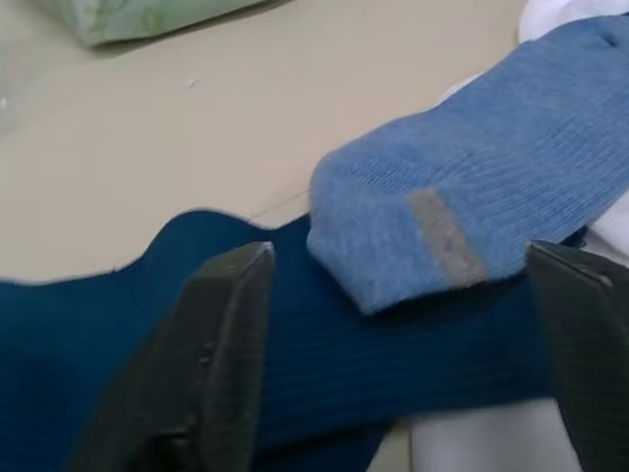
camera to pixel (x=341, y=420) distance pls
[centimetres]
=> 11.2
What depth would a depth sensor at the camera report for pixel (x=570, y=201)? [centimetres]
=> 15.2
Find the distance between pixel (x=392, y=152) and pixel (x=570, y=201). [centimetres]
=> 5.2
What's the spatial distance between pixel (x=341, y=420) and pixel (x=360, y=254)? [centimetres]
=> 3.7
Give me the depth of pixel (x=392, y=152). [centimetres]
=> 16.0
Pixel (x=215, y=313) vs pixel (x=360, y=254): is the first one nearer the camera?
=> Yep
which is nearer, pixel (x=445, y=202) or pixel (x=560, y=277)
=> pixel (x=560, y=277)
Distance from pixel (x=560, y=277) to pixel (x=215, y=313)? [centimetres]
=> 5.0
